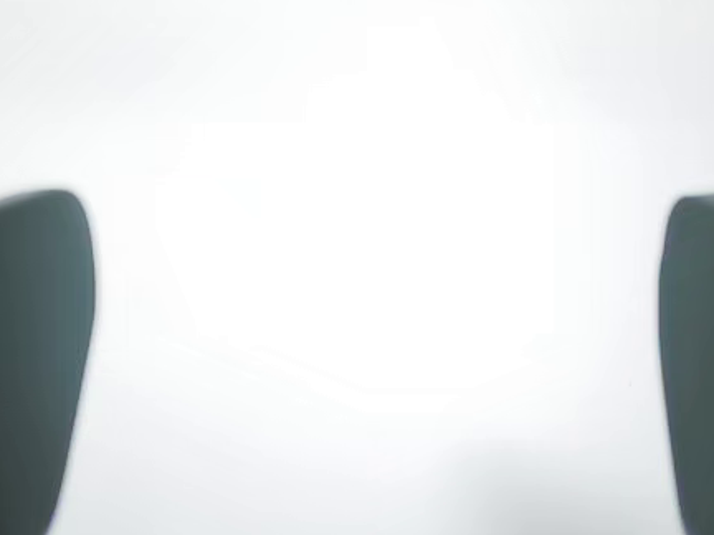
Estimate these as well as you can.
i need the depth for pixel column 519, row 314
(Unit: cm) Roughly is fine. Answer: 23
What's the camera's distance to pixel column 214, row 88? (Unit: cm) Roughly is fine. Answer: 27
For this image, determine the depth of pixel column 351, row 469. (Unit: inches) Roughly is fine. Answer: 9
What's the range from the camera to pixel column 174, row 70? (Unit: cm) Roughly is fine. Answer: 27
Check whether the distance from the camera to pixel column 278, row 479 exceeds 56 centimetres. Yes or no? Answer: No
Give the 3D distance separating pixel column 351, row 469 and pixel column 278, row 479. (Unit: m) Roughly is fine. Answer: 0.02
